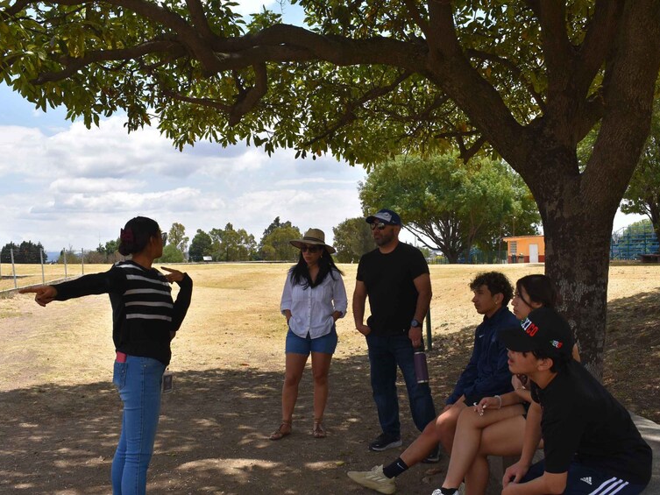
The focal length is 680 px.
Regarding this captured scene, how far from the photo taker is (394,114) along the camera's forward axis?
33.8ft

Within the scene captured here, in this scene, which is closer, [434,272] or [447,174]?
[434,272]

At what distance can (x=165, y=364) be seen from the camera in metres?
3.91

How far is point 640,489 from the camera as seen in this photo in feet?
9.98

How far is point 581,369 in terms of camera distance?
10.1 ft

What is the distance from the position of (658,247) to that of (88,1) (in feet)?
141

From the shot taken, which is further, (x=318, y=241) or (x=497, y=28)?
(x=497, y=28)

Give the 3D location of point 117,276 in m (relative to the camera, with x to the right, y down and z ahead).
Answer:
(-1.16, 0.16, 3.70)

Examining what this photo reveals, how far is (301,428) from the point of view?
21.9 feet

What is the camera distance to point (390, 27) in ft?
32.7

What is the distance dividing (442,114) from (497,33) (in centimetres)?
191

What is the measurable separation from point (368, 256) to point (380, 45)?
2.62 m

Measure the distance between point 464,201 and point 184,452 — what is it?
40885 mm

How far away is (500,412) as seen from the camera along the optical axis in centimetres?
391

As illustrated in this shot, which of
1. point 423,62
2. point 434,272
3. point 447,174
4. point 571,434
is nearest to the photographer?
point 571,434

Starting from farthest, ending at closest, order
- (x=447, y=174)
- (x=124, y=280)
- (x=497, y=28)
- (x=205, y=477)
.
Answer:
1. (x=447, y=174)
2. (x=497, y=28)
3. (x=205, y=477)
4. (x=124, y=280)

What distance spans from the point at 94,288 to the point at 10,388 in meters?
6.80

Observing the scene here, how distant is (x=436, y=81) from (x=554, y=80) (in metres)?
1.21

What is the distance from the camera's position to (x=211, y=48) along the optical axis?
23.1 feet

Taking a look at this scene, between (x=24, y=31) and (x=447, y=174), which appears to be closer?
(x=24, y=31)

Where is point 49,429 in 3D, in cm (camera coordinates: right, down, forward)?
(-287, 186, 693)

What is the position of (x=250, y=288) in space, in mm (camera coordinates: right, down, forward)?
(-3503, 1809, 29777)

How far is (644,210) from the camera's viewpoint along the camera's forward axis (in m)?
39.2
